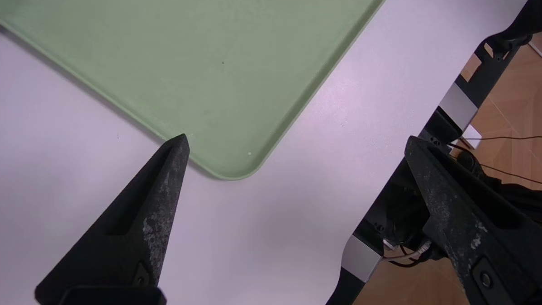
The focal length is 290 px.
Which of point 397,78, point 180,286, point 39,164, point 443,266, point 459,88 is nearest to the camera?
point 39,164

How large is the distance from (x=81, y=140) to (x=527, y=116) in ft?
6.139

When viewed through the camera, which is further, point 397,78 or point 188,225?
point 397,78

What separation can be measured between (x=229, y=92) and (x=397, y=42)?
203mm

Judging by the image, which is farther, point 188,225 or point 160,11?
point 188,225

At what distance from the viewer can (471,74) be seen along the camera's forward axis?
0.460m

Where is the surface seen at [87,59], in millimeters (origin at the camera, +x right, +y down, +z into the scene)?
(-150, -76, 240)

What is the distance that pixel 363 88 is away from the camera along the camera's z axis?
321 millimetres

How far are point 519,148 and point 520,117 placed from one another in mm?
152

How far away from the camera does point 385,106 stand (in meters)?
0.333

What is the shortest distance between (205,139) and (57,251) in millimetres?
158

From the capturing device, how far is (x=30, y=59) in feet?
0.758

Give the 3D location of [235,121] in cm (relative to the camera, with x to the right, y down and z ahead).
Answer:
(-3.4, -3.0, 28.2)

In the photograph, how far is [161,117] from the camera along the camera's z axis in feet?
0.857

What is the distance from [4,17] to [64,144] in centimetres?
10.1

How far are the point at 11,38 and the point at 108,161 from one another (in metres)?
0.115

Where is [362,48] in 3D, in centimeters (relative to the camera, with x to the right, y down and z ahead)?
(10.0, -11.4, 31.7)

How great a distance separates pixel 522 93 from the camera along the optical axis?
1.402m

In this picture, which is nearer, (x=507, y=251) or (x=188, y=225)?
(x=507, y=251)

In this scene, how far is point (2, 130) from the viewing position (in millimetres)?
230

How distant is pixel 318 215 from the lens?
32.0 cm

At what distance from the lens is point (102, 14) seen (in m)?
0.240

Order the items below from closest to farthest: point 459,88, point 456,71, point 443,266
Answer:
1. point 456,71
2. point 459,88
3. point 443,266
